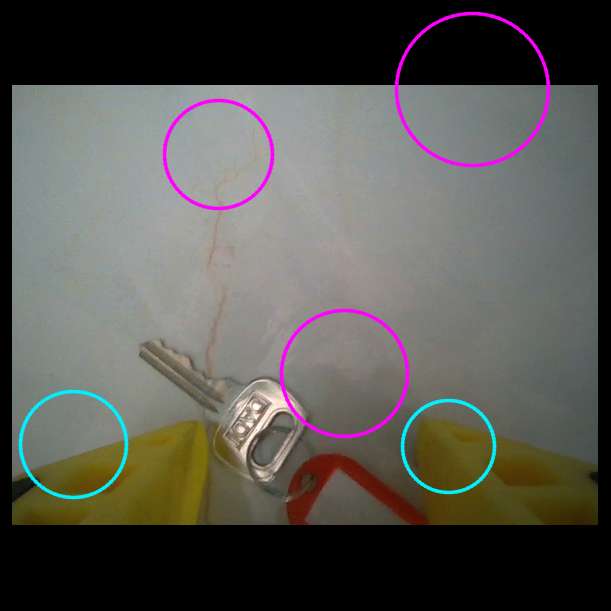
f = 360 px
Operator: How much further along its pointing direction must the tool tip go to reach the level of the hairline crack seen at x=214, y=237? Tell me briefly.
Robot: 4.7 centimeters in the pointing direction.
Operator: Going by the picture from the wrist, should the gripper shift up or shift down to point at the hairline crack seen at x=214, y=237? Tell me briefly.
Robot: It's up.
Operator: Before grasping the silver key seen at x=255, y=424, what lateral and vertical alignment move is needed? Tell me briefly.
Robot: That's 1.5 centimeters left and 0.1 centimeters up.
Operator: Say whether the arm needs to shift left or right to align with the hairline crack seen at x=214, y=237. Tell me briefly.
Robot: Should be left.
